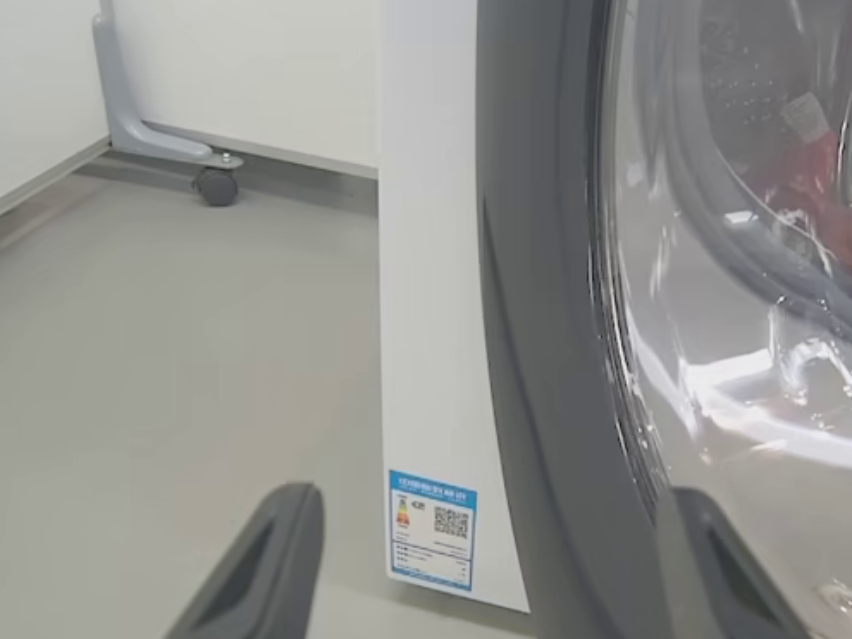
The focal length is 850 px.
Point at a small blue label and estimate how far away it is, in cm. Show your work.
Position in the image: (432, 529)
Opposite edges: (390, 531), (474, 535)
Span in the image = √((474 − 390)² + (535 − 531)²) = 84 px
Actual span ≈ 6.1 cm
Distance = focal length × actual span ÷ span in the image = 850 × 6.1 ÷ 84 = 61.7 cm
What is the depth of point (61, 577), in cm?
63.4
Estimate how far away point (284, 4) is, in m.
0.980
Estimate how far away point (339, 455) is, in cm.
76.2
